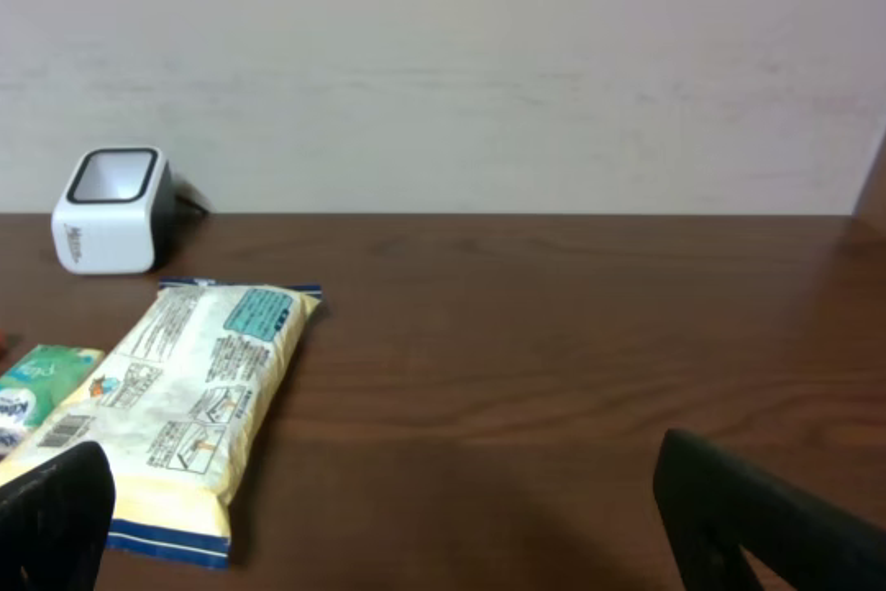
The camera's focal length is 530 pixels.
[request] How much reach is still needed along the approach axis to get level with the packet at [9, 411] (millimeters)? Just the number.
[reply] 171
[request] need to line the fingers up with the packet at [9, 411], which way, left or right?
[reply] left
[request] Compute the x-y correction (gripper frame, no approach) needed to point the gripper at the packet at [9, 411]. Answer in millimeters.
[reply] 208 left; 114 down
